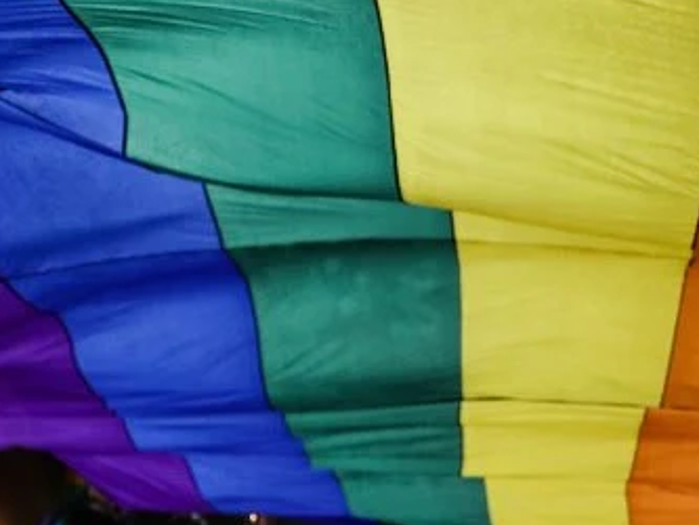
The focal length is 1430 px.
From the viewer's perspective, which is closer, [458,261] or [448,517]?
[458,261]

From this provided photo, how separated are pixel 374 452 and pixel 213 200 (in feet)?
8.15

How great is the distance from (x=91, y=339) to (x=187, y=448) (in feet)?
4.28

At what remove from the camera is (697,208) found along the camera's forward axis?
4.92m

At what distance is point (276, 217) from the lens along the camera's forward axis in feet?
19.2

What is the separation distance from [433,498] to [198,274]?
107 inches

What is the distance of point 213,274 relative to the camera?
21.0 feet

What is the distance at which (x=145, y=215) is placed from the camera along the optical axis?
597 cm

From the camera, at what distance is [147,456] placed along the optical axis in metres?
8.44

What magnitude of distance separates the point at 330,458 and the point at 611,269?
2.78 metres

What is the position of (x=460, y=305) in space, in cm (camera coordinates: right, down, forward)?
(49, 19, 629)

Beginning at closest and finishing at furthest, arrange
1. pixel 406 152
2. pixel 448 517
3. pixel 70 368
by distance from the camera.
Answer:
pixel 406 152 → pixel 70 368 → pixel 448 517

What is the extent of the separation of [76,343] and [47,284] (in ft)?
1.87

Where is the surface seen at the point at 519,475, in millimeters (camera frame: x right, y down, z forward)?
(960, 1202, 7929)

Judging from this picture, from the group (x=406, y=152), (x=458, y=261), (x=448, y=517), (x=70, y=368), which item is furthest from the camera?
(x=448, y=517)

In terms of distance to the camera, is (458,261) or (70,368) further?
(70,368)

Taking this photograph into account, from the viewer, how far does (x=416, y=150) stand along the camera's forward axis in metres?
4.88

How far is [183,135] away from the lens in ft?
16.5

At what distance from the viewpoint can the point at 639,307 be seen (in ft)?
19.5

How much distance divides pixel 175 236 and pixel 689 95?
246cm

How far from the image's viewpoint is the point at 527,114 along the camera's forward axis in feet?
15.1

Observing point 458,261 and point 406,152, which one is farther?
point 458,261

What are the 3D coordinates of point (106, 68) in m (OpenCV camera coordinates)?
(-0.78, -0.62, 4.77)
